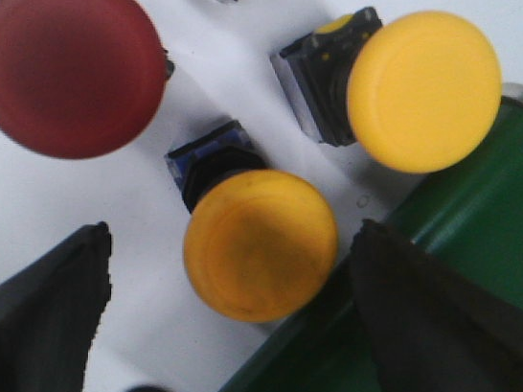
how much sideways and how much vertical for the gripper to target the darker yellow mushroom-head button
Right by 0.3 inches; up by 0.5 inches.
